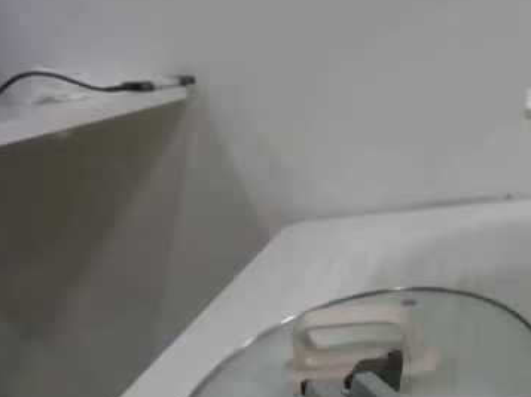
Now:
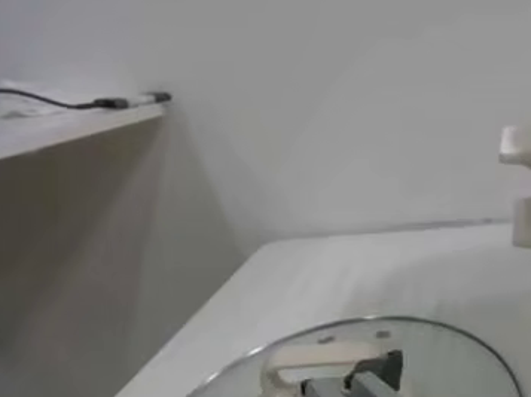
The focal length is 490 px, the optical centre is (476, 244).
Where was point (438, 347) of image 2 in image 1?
[463, 314]
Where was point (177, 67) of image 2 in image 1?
[200, 50]
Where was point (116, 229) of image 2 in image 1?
[145, 213]
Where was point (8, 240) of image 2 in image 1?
[44, 226]
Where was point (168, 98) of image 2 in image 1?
[192, 81]
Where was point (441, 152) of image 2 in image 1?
[460, 128]
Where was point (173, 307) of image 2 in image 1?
[201, 289]
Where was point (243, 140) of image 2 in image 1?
[265, 121]
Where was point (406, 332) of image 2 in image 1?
[432, 301]
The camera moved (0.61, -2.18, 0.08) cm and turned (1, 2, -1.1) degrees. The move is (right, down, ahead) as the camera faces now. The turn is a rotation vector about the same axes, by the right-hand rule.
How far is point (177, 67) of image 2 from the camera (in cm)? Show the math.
In image 1: (200, 50)
Lens distortion: small
With the camera's turn undone = (200, 50) rotated by (-1, -2, 1.1) degrees = (183, 50)
Parallax in y = 50 - 67 = -17 px
Pixels from centre = 50 - 244 = -194 px
Depth = (focal length * move down - pixels from centre * move ahead) / parallax = (490 * (-2.18) - (-194) * 0.08) / (-17) = (-1068.2 - (-15.52)) / (-17) = -1052.68 / (-17) = 61.9 cm
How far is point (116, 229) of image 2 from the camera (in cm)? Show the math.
In image 1: (145, 213)
Lens distortion: small
With the camera's turn undone = (145, 213) rotated by (-1, -2, 1.1) degrees = (120, 214)
Parallax in y = 214 - 229 = -15 px
Pixels from centre = 214 - 244 = -30 px
Depth = (focal length * move down - pixels from centre * move ahead) / parallax = (490 * (-2.18) - (-30) * 0.08) / (-15) = (-1068.2 - (-2.4)) / (-15) = -1065.8 / (-15) = 71.1 cm
